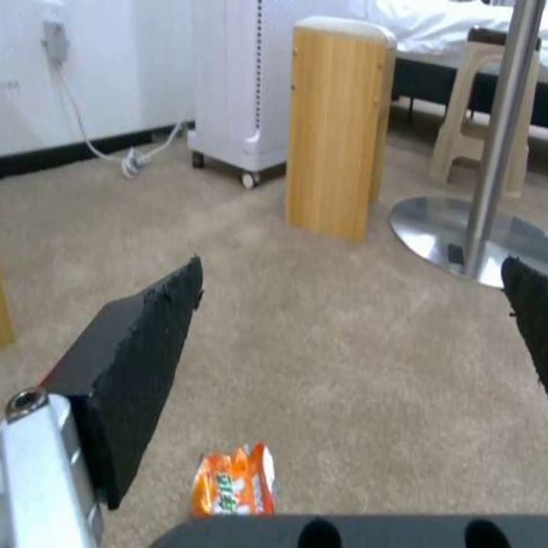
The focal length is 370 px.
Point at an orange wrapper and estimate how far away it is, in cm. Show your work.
Location: (234, 482)
Endpoints: (193, 481), (275, 478)
Span in pixels = √((275 − 193)² + (481 − 478)²) = 82 px
Actual span ≈ 8.9 cm
Distance from the camera = focal length × actual span ÷ span in pixels = 370 × 8.9 ÷ 82 = 40.2 cm
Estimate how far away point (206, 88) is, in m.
1.225
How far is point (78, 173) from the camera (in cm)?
118.7
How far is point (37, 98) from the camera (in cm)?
114.2
